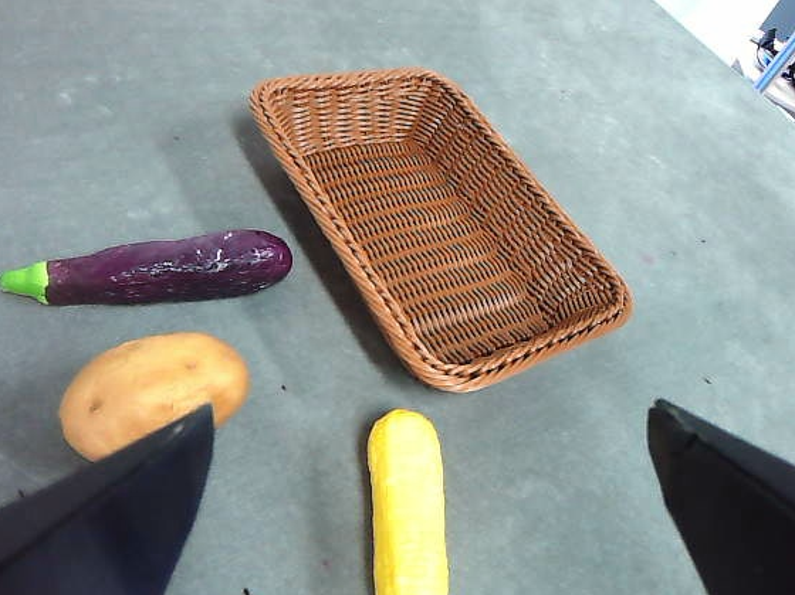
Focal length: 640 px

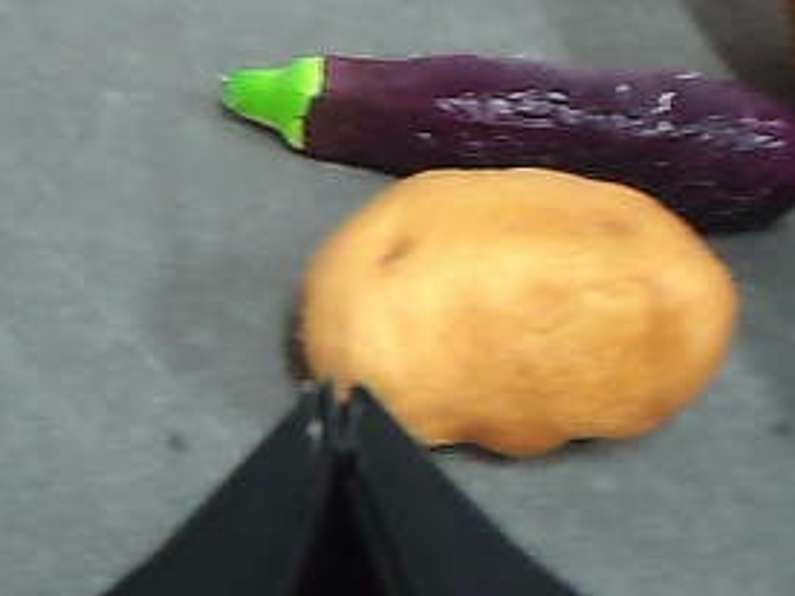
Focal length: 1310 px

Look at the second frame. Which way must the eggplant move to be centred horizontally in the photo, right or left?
left
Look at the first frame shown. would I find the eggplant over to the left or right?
left
